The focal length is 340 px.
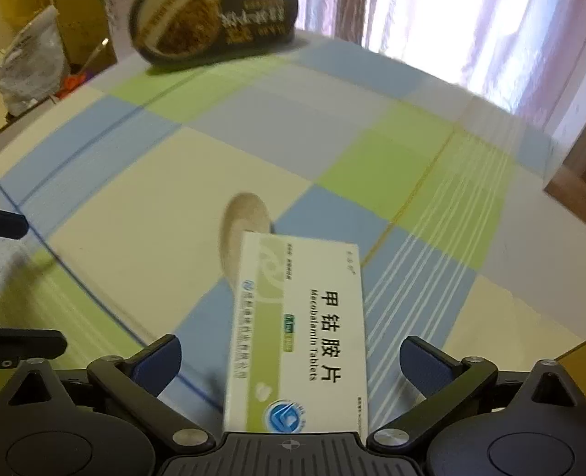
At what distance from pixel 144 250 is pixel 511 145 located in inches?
15.20

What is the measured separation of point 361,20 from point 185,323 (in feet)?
4.08

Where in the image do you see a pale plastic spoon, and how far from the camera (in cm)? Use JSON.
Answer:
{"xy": [246, 219], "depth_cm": 22.6}

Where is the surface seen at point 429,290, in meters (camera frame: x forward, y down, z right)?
(0.218, 0.035, 0.093)

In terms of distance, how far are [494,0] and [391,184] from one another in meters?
1.07

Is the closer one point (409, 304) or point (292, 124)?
point (409, 304)

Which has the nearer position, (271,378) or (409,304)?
(271,378)

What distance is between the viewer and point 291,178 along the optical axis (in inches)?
10.73

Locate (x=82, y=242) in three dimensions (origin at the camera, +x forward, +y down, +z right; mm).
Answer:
(231, 2, -163)

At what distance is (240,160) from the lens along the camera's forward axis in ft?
0.93

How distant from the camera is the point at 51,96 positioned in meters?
0.71

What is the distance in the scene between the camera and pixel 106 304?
20.3cm

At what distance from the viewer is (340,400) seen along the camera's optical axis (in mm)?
153

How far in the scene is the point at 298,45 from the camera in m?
0.42

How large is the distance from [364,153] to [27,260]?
11.97 inches

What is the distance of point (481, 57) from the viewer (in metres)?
0.96

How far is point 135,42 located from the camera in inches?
13.06

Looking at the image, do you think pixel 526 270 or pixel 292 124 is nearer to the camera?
pixel 526 270
